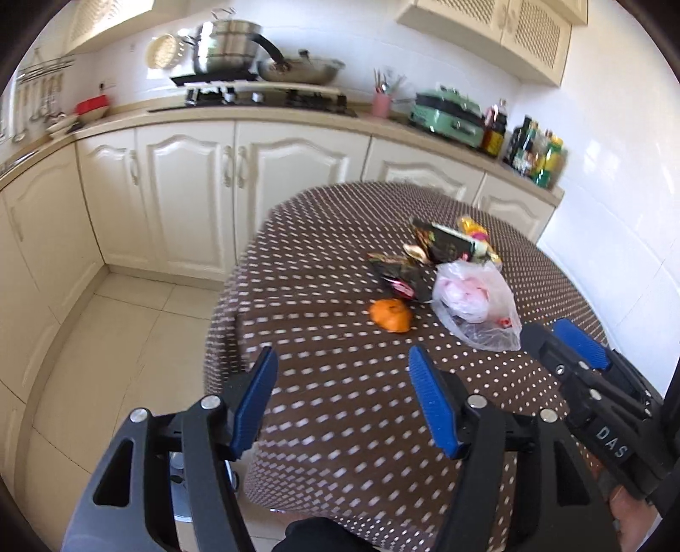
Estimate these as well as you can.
1. Is the orange peel seen at 391,315 narrower than 2 in or not? Format: JSON
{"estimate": true}
2. From the camera's point of view, does the orange peel seen at 391,315 need to move closer or farther to get to the mint-green appliance seen at 451,115? Format: JSON
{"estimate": "farther"}
3. Which way, up or down in the image, would the orange peel seen at 391,315 have to slide to end up at the mint-green appliance seen at 451,115? Format: JSON
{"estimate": "up"}
